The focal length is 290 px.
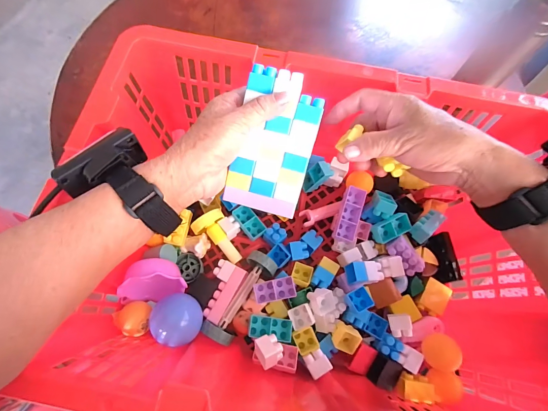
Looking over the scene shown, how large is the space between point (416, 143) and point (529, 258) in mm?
124

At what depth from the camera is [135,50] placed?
304 millimetres

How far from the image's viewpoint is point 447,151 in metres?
0.244

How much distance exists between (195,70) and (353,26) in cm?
39.2

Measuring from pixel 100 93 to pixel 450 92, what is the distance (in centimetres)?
36.0

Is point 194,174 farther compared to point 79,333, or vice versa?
point 79,333

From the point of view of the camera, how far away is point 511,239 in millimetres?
251

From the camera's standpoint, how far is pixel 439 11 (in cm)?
62.0

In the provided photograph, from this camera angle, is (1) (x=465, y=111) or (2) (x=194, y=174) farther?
(1) (x=465, y=111)

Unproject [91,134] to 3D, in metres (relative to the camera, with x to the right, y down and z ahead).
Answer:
(-0.172, -0.066, 0.266)

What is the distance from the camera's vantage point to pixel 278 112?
251 millimetres

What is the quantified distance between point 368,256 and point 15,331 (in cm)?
35.2

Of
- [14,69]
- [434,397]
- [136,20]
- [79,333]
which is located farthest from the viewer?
[14,69]

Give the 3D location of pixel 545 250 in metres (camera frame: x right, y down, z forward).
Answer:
(0.199, 0.033, 0.228)

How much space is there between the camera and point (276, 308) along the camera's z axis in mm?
352

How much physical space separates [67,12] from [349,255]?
155.8 centimetres

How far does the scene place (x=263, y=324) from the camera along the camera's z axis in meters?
0.337

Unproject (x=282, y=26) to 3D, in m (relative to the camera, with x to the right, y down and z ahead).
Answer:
(0.014, -0.350, 0.576)

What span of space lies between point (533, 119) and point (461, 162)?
160mm

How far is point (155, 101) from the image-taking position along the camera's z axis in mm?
363

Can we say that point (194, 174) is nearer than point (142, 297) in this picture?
Yes

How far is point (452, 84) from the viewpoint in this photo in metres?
0.324

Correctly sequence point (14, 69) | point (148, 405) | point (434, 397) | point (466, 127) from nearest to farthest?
point (148, 405) → point (466, 127) → point (434, 397) → point (14, 69)
